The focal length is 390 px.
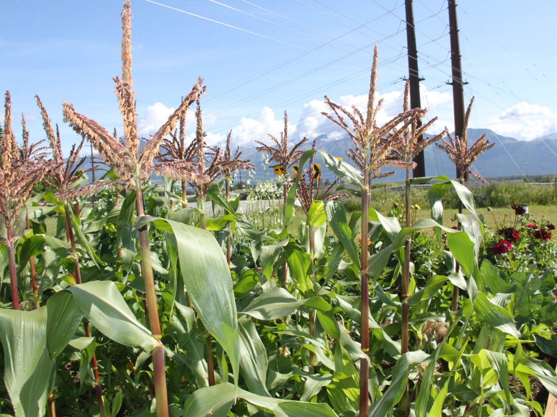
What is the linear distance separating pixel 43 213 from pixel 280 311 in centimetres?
187

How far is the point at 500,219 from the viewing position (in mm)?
10071

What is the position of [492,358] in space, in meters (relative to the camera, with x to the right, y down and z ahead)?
(0.87, 0.61, 1.60)

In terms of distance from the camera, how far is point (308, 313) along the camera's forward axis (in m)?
2.02

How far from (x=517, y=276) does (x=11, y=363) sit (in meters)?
2.95

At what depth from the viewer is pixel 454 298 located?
2.45 metres

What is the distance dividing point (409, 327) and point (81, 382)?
1.86 m

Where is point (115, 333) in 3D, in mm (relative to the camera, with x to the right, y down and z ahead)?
(-427, 329, 1018)

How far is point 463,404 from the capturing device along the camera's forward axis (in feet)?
6.95

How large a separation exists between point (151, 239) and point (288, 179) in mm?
1300

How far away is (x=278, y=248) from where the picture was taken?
1804 mm

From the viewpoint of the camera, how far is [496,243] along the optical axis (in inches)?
164

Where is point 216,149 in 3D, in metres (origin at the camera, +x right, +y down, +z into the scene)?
(-0.35, -0.33, 2.18)

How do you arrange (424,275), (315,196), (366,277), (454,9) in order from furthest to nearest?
(454,9) > (424,275) > (315,196) > (366,277)

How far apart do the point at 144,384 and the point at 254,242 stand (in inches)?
41.5

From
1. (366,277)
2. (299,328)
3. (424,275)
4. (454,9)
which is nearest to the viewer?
(366,277)

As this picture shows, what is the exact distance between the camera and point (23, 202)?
2034mm

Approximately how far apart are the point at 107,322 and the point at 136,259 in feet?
3.49

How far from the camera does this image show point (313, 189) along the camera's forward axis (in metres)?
2.42

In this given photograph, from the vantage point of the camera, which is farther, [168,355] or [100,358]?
[100,358]

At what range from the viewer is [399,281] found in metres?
3.98

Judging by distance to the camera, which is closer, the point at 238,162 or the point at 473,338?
the point at 238,162
